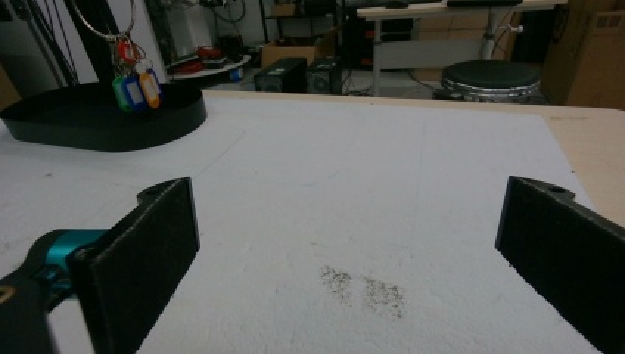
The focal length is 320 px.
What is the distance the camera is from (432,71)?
249.4cm

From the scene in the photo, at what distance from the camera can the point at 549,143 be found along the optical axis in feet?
1.018

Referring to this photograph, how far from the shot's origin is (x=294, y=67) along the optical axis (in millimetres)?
1800

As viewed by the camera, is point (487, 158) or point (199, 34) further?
point (199, 34)

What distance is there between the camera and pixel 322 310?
179mm

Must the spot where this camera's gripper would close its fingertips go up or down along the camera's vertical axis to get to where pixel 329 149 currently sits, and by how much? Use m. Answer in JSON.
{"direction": "up", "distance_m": 0.034}

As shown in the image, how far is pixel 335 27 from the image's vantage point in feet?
9.268

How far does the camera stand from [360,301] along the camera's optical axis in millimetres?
181

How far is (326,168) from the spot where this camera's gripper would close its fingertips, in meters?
0.190

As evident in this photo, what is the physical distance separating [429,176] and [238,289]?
0.603ft

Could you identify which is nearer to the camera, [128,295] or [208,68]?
[128,295]

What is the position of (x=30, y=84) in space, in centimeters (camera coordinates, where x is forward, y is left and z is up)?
(170.2, 150.7, 49.0)

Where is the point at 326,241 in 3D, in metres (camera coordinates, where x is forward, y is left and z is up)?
(0.223, -0.010, -0.045)

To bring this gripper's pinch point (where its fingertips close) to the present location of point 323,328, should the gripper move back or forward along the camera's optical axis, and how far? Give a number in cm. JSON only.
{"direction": "forward", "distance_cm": 5.7}

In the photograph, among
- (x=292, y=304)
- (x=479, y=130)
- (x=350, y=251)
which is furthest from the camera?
(x=479, y=130)

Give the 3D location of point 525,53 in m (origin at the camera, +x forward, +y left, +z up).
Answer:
(2.150, -1.444, 0.830)

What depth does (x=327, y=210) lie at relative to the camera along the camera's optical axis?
25.2cm

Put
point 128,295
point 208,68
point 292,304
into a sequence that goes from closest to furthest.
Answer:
point 128,295, point 292,304, point 208,68

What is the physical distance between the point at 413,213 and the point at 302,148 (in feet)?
0.474

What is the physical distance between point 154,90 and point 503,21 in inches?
71.96

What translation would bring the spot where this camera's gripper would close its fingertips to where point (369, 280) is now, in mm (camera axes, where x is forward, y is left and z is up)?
(80, -26, -56)

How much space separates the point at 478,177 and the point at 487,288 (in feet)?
0.384

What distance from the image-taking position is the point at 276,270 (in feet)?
0.673

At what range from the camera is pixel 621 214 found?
23.2cm

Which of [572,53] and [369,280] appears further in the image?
[572,53]

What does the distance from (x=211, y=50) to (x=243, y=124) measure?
9.230ft

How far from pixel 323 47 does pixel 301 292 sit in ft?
8.862
